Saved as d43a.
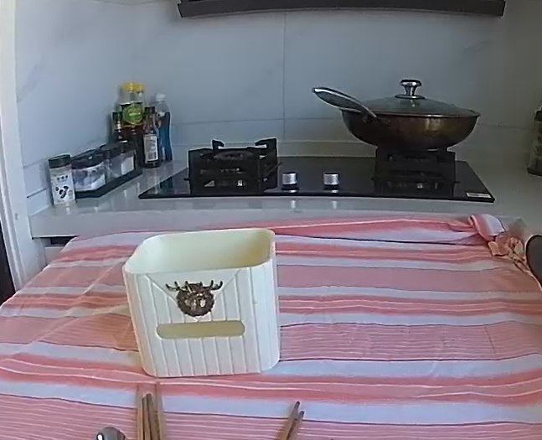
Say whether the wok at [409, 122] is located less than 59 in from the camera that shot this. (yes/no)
Yes.
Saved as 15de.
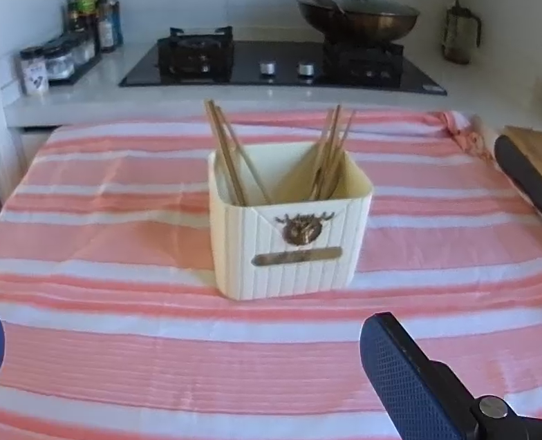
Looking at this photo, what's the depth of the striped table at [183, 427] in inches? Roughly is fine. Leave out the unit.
13
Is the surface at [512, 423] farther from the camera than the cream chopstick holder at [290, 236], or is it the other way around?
cream chopstick holder at [290, 236]
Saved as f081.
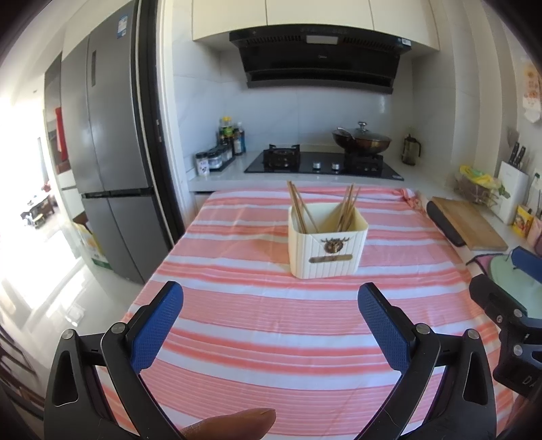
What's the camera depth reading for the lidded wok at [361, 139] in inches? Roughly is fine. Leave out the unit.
32
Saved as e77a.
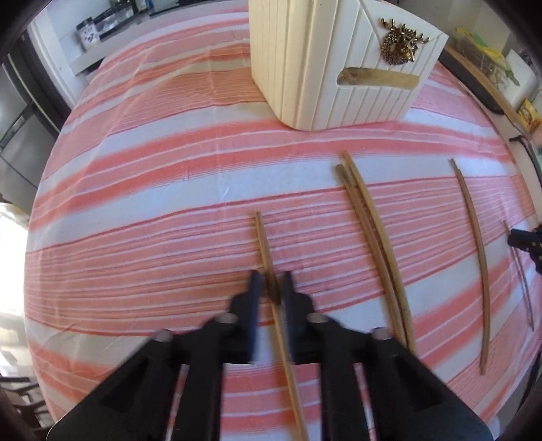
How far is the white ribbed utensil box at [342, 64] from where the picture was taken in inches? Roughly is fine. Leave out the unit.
4
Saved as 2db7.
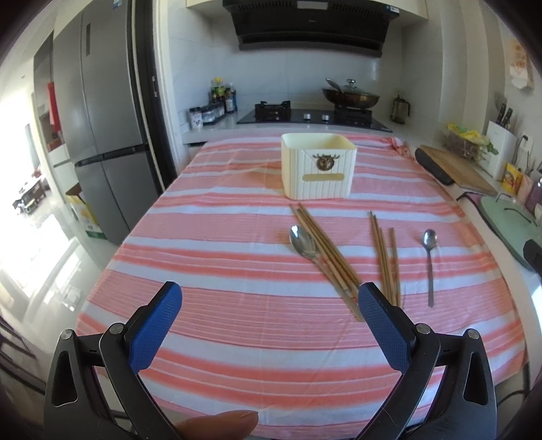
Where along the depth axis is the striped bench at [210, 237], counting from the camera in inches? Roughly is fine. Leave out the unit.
15
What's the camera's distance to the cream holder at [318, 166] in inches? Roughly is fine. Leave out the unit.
16
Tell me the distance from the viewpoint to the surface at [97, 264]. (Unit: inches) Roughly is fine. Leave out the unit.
51
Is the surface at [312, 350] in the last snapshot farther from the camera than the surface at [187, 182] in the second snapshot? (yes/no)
No.
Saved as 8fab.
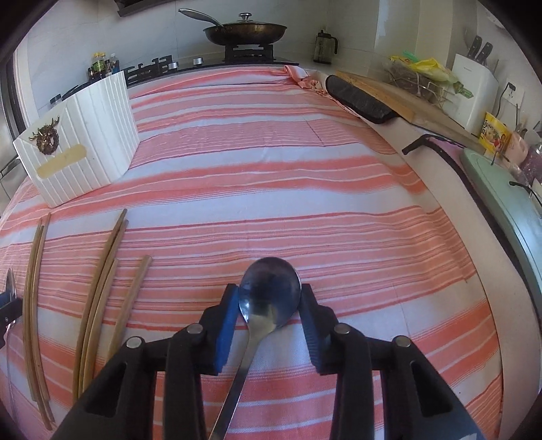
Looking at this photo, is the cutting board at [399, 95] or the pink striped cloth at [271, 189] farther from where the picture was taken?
cutting board
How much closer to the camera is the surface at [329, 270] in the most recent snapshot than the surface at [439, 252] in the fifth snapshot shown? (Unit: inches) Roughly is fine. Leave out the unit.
7
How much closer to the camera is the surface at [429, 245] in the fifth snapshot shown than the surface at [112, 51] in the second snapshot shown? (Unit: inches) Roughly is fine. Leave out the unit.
32
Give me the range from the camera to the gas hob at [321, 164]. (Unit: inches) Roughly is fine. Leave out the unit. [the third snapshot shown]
39
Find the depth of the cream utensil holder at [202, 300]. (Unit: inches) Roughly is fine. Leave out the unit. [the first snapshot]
20
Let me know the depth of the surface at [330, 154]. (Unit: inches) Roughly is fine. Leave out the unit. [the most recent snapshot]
9
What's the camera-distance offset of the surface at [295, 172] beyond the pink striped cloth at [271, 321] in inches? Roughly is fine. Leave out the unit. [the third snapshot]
21
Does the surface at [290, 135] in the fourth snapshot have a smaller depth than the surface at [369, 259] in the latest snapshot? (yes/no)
No.
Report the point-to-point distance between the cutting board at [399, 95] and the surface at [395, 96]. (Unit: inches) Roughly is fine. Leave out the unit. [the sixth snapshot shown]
2
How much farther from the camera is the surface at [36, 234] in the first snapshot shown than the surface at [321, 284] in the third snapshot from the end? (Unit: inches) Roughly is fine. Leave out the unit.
38
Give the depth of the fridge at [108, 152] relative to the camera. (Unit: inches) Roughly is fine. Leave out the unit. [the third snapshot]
32
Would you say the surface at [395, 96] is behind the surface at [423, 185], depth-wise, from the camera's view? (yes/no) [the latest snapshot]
Yes.
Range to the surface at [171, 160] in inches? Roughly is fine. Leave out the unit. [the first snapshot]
61
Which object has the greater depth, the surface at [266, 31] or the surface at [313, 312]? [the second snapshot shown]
surface at [266, 31]
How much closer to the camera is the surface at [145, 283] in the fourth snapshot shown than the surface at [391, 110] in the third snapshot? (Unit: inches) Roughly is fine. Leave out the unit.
36
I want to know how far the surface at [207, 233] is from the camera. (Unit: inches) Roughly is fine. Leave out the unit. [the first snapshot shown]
25
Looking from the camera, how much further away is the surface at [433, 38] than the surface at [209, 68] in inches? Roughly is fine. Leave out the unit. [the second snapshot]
12
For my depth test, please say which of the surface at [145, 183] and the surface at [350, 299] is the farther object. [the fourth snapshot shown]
surface at [145, 183]
